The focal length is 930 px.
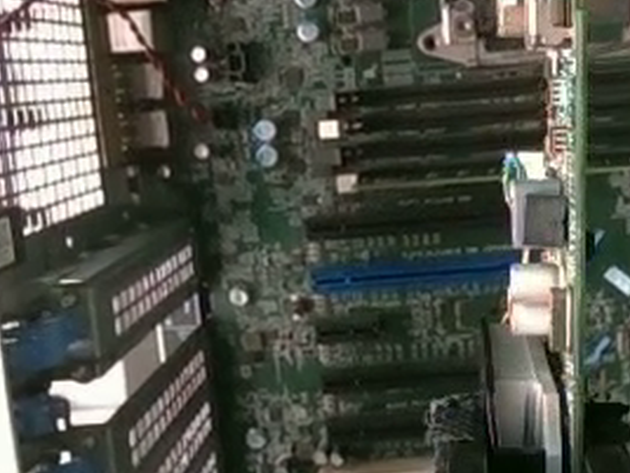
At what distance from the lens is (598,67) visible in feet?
1.11

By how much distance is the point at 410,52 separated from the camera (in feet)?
1.15

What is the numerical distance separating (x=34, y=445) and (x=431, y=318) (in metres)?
0.15

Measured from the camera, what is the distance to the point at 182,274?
0.35m

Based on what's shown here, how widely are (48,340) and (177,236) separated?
10.0 centimetres

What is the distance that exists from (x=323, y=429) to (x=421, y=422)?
40 mm

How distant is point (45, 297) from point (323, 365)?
0.444 feet

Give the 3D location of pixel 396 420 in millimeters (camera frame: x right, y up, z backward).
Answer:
(33, -72, -373)

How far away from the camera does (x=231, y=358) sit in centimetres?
38.4

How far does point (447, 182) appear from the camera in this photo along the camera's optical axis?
323 mm

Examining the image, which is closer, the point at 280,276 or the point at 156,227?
the point at 156,227

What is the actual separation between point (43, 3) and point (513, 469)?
227mm

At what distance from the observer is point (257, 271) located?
37.5 centimetres

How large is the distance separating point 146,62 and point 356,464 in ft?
0.57

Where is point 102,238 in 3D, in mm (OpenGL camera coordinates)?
(-69, 0, -324)

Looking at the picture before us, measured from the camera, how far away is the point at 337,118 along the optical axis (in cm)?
34.8

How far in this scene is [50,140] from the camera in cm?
29.9

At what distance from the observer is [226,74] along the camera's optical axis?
13.88 inches

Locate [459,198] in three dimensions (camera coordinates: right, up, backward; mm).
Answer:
(56, 14, -355)
